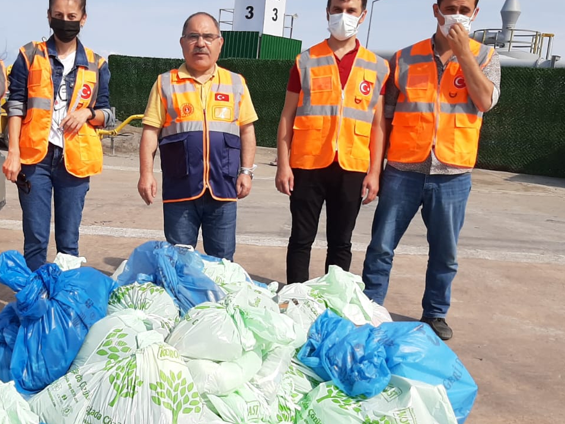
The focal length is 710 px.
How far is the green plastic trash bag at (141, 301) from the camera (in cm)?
313.7
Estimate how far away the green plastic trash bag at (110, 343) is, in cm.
274.2
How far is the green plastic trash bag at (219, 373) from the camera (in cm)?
259.0
